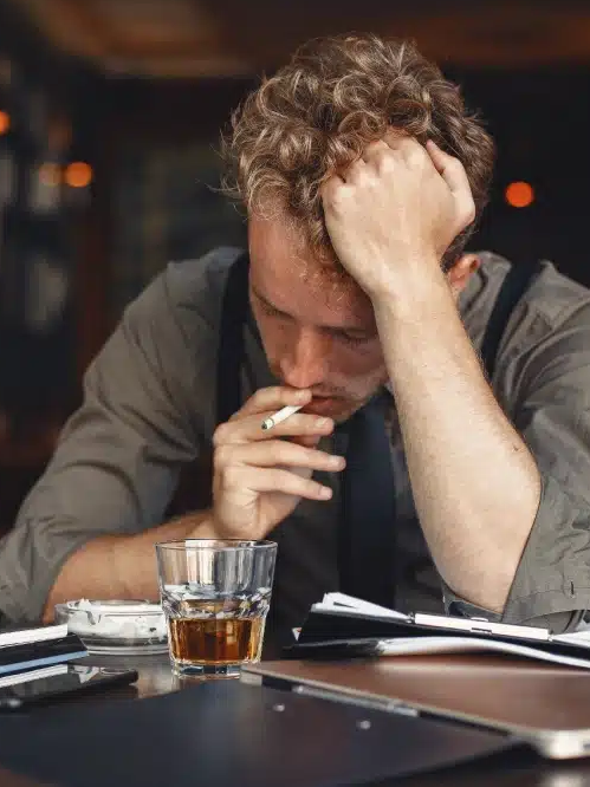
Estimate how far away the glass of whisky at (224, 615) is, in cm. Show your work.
Opposite edges: (216, 539), (216, 675)
Physical size ≈ 10.0 cm
Size in the image = 675 - 539 = 136 px
Focal length ≈ 1540 px
Distance = focal length · physical size / size in the image = 1540 · 10.0 / 136 = 113.2 cm
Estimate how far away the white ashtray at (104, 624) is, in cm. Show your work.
Opposite edges: (57, 623), (167, 624)
Physical size ≈ 9.0 cm
Size in the image = √((167 - 57)² + (624 - 623)²) = 110 px
Distance = focal length · physical size / size in the image = 1540 · 9.0 / 110 = 126.0 cm
